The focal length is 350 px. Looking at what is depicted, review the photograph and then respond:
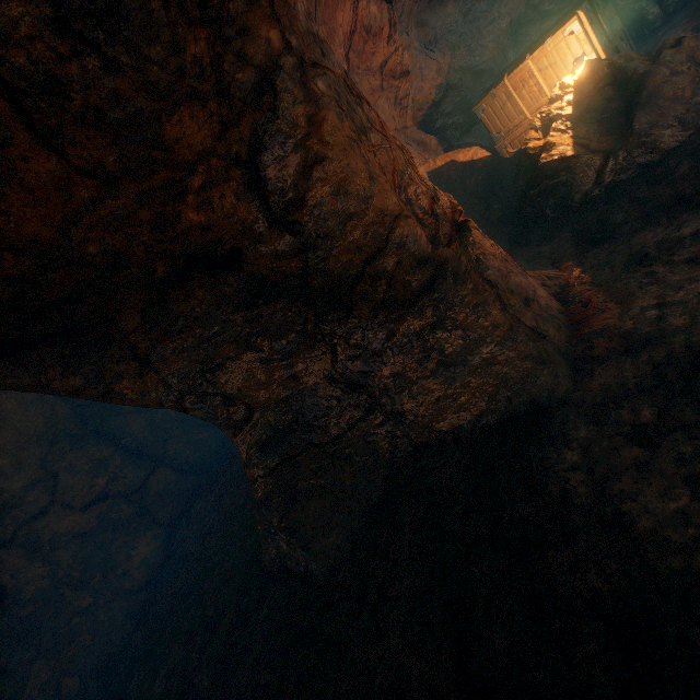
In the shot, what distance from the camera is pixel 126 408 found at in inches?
365

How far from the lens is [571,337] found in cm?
322

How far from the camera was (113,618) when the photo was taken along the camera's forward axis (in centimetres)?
580

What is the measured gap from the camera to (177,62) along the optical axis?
72.4 inches

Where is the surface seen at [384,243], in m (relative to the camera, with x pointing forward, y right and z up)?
(2.78, 0.27, 0.85)

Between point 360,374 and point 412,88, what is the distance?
8094 millimetres

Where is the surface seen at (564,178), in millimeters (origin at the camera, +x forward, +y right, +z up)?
(4953, 3042, 2422)

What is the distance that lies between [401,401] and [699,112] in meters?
5.25

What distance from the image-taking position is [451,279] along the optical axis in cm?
322

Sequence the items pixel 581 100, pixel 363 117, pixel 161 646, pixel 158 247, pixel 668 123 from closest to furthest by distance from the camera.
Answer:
pixel 158 247
pixel 363 117
pixel 668 123
pixel 161 646
pixel 581 100

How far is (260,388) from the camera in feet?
12.6

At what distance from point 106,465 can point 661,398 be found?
9707 mm

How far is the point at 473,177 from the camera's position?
6820mm

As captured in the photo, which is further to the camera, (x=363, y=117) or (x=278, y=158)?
(x=363, y=117)

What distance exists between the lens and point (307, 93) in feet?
7.90

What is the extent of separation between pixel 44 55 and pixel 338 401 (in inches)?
129

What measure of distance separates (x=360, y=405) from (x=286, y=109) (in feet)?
8.91

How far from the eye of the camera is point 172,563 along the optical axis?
6.75 m

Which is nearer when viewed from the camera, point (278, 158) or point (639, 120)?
point (278, 158)

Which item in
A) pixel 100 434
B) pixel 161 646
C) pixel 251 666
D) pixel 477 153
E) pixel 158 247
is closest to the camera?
pixel 158 247

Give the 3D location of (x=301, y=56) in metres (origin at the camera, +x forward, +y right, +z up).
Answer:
(2.38, -0.33, 2.00)

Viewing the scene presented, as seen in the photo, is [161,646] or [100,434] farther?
[100,434]

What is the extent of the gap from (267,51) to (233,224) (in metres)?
1.08
